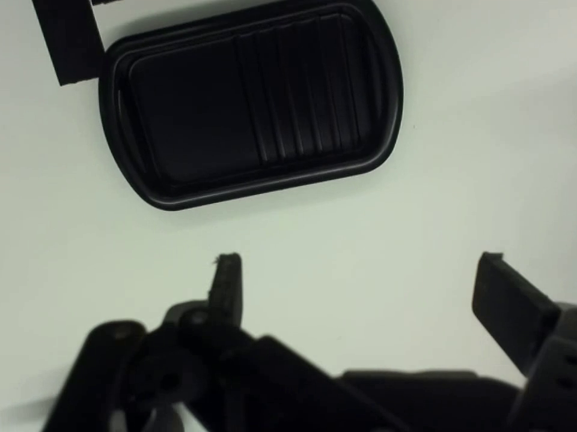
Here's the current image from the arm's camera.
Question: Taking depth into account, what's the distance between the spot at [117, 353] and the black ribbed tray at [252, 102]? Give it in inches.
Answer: 12.9 inches

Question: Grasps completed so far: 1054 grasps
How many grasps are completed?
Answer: 1054 grasps

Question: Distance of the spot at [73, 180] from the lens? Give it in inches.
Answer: 16.6 inches

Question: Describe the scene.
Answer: An empty black tray with rounded corners and ridges across one part lies on a pale, plain surface. Dark gripper parts fill the bottom of the view. Part of another black object shows at the top left.

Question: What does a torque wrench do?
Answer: It tightens a bolt or nut to a set amount of turning force.

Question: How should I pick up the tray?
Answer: Grip it by its raised rim and keep it level as you lift.

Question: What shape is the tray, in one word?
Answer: Rectangular

